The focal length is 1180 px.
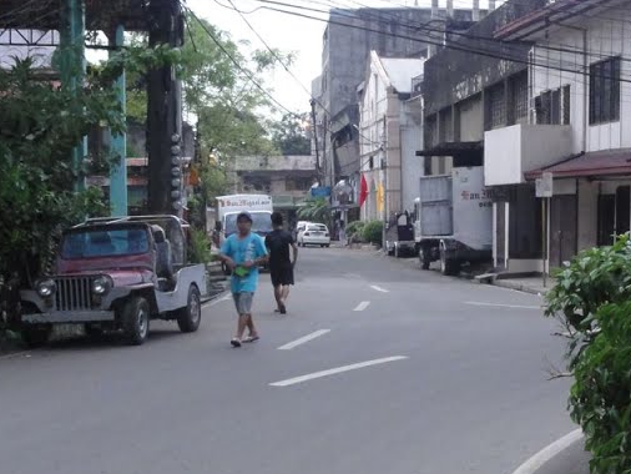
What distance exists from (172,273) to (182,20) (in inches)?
238

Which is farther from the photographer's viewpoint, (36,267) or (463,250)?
(463,250)

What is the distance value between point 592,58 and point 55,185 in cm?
1736

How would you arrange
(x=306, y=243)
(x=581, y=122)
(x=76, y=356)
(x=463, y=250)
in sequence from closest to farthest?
(x=76, y=356), (x=581, y=122), (x=463, y=250), (x=306, y=243)

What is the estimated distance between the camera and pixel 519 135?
33476 mm

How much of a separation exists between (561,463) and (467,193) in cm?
3024

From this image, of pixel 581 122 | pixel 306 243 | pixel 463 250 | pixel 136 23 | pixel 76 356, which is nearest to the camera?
pixel 76 356

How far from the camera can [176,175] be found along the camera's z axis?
23.7 meters

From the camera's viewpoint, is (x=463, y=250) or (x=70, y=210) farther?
(x=463, y=250)

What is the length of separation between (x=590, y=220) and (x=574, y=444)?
23.4m

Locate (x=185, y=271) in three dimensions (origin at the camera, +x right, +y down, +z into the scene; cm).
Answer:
(-204, 55, 1864)

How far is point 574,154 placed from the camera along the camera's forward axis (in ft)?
108

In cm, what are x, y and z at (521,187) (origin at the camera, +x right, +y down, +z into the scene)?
(650, -155, 3689)

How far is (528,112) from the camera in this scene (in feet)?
122

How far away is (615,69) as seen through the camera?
2964 centimetres

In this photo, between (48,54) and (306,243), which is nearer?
(48,54)

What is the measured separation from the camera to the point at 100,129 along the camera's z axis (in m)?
19.5

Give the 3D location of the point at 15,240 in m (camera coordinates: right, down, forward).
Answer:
(-4.32, 0.06, 17.32)

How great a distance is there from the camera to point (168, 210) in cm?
2343

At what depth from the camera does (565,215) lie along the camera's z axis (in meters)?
33.7

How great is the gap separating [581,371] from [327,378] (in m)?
8.82

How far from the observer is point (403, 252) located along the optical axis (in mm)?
52353

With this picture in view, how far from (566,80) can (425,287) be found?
24.2 ft
